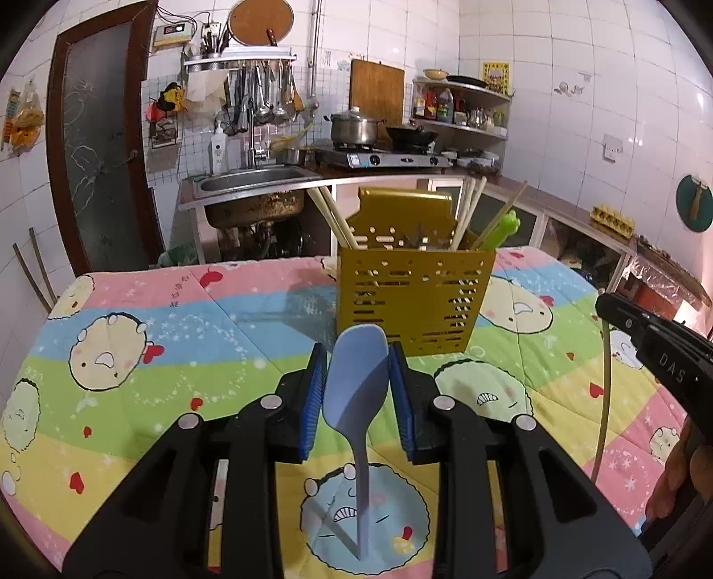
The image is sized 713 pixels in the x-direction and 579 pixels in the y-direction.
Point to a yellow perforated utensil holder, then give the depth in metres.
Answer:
(417, 296), 0.257 metres

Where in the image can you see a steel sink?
(250,183)

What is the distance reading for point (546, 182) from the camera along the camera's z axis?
1.525 meters

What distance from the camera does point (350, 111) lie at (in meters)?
1.188

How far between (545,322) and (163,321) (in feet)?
1.779

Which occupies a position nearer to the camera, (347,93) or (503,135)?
(347,93)

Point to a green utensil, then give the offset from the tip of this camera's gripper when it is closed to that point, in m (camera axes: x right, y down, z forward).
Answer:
(501, 230), offset (0.136, -0.085, 0.098)

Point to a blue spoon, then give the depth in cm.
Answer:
[357,383], 11.1 cm

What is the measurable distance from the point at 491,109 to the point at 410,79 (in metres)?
0.655

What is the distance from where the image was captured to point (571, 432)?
191 mm

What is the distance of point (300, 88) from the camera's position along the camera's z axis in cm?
124.1

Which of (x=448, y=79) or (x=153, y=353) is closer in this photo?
(x=153, y=353)

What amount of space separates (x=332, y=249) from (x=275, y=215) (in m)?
0.305

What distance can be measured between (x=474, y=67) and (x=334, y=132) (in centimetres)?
153.4

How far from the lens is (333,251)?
1260 millimetres

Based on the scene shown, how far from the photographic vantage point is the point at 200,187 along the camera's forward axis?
96.0 cm

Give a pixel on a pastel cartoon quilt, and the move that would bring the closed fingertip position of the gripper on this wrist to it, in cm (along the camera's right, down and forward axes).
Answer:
(156,339), offset (-25.1, 3.5, 14.4)

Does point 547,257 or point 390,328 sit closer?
point 390,328

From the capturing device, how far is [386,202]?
0.284 meters

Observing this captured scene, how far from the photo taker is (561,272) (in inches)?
17.85

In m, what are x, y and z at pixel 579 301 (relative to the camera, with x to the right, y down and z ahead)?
(0.402, 0.032, 0.376)

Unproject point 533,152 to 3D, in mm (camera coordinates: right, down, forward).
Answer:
(1278, -953, 1523)

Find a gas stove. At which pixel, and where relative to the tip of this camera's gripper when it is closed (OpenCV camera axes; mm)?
(383,156), offset (133, -650, 1099)
